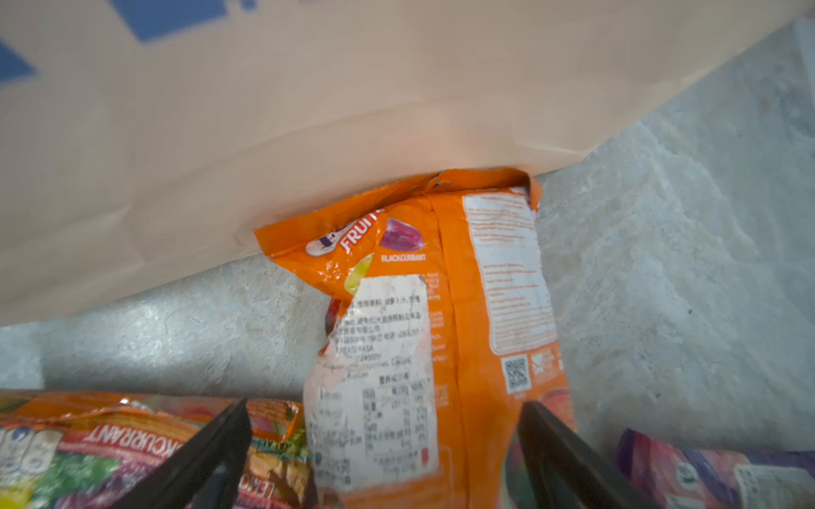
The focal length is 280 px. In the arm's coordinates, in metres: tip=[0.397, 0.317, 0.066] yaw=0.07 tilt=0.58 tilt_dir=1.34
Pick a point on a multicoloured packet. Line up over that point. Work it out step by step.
Multicoloured packet: pixel (442, 348)
Where the gripper would land: (382, 417)
Offset right in the image ~ 0.020 m
Offset up in the image ~ 0.021 m
Image right, in the arm's axes = (cos(yaw), sin(yaw)) = (cos(0.07), sin(0.07)) = (0.998, 0.070)
Image up, in the arm's axes = (-sin(yaw), cos(yaw)) = (-0.070, 0.998)
Move = offset right * image right + offset up * image up = 0.020 * (0.998, 0.070) + 0.021 * (-0.070, 0.998) = (0.018, 0.022) m
Target = tip + move = (0.397, 0.317) + (0.018, 0.022) = (0.415, 0.339) m
Length of the move = sqrt(0.018**2 + 0.022**2) = 0.028 m
Lined up before moving (within 0.02 m)? 0.028 >= 0.02, so no
